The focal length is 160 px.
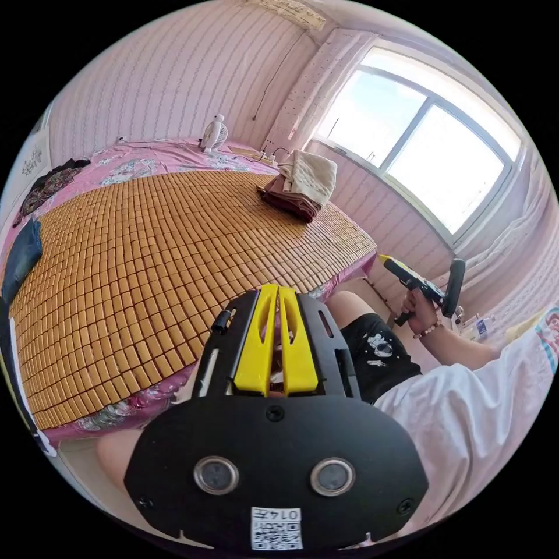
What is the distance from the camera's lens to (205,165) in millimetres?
726

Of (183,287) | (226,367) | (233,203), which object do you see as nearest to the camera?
(226,367)

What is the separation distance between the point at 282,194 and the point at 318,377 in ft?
2.185

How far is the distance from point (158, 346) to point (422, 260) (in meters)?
1.755

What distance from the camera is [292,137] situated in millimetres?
1339

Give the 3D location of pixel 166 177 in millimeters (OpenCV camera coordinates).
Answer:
(-506, -475, 524)

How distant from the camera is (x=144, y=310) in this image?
0.811ft

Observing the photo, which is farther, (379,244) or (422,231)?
(379,244)

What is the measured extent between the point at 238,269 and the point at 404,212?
148.7 centimetres

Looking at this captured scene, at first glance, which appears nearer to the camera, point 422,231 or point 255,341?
point 255,341

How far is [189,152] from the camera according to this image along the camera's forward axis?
784mm

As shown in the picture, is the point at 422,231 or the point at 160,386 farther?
the point at 422,231

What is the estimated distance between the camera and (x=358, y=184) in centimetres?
125.8

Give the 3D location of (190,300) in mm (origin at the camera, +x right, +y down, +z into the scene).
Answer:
(-184, 30, 300)

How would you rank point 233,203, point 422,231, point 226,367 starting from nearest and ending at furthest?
point 226,367
point 233,203
point 422,231

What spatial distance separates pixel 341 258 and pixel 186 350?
0.601 m

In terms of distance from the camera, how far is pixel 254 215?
56.6 cm

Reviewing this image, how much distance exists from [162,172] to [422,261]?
194.3 centimetres

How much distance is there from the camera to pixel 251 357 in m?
0.071

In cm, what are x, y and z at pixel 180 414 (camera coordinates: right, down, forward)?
(-3.6, 4.6, 4.1)

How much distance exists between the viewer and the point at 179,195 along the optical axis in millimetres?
483

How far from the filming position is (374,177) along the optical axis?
3.764 ft

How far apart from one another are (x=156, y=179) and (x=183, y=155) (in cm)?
42.7
